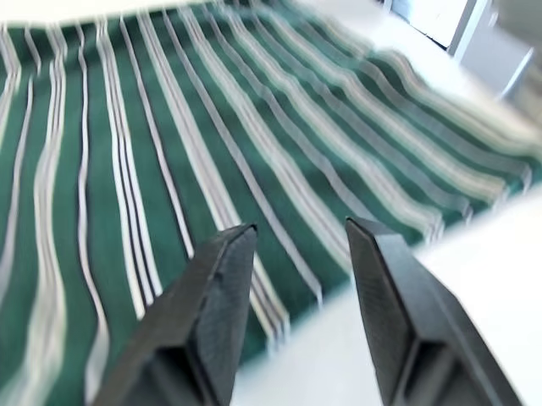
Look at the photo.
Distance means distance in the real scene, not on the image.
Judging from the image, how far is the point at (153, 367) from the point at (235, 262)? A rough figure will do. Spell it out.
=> Thirty-one millimetres.
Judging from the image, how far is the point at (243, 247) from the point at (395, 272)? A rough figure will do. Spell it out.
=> Forty-four millimetres.
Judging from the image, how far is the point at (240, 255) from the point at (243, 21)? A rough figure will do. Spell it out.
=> Three hundred sixty-nine millimetres.
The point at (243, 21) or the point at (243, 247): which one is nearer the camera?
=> The point at (243, 247).
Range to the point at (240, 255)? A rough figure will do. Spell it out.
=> Seventy-eight millimetres.
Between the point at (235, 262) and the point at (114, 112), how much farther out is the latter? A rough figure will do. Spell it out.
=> One hundred fifty-six millimetres.
